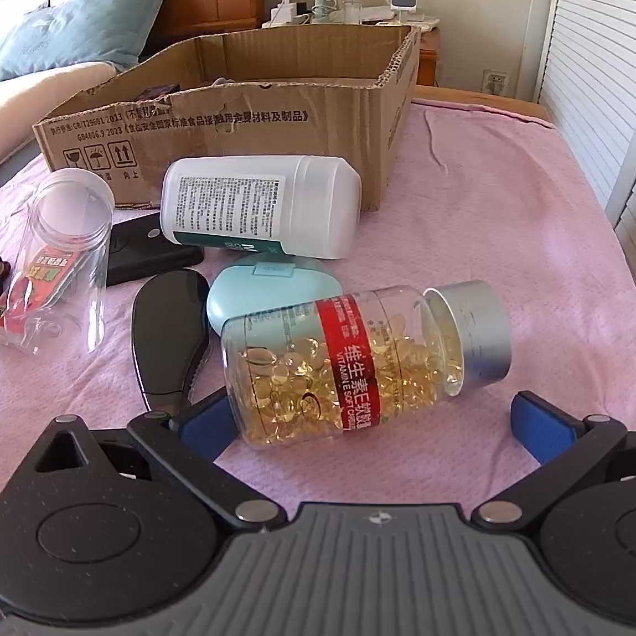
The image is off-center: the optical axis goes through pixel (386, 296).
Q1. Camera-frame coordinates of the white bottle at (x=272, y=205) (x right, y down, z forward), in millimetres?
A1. (-43, -36, 159)

